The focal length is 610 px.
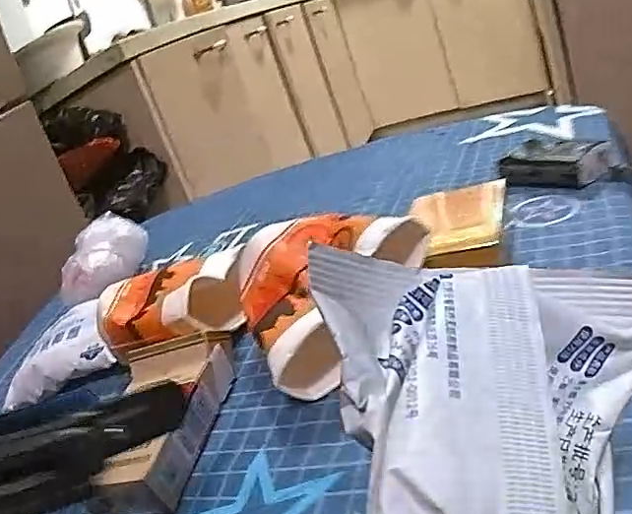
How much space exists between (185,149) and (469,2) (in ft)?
5.11

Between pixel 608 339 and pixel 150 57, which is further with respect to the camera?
pixel 150 57

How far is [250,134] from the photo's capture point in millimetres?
1646

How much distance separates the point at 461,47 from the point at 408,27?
24.6 cm

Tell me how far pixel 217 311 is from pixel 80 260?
238mm

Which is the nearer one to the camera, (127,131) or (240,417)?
(240,417)

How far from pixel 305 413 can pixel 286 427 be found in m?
0.01

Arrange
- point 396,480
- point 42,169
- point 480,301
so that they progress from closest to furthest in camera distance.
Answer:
point 396,480, point 480,301, point 42,169

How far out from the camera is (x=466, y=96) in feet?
8.40

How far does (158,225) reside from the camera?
2.286ft

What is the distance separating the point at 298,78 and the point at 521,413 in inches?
80.25

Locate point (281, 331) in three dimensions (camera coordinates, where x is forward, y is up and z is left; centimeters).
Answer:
(26.7, -3.2, 1.6)

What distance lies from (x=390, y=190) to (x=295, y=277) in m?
0.20

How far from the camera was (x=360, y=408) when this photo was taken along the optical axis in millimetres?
119

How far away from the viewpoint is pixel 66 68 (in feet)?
4.22

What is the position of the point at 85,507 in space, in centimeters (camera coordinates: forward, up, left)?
(26.9, -11.2, 12.3)

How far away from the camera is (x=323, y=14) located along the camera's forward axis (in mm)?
2356

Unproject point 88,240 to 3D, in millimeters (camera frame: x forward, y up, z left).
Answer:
(524, 25, 209)

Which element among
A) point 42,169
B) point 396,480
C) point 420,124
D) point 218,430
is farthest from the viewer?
point 420,124

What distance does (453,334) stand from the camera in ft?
0.36

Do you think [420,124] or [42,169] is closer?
[42,169]

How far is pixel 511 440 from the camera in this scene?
92mm

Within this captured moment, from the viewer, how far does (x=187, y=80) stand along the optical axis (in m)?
1.40
